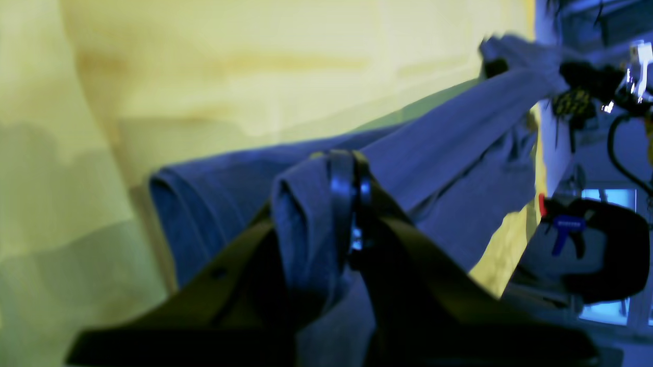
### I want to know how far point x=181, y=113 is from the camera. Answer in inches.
5.6 inches

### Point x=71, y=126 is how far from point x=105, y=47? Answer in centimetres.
3.7 centimetres

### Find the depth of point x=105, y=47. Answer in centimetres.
12.1 centimetres

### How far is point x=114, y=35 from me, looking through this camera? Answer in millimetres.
124 millimetres

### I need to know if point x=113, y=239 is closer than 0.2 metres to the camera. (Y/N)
Y

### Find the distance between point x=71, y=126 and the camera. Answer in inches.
4.5 inches

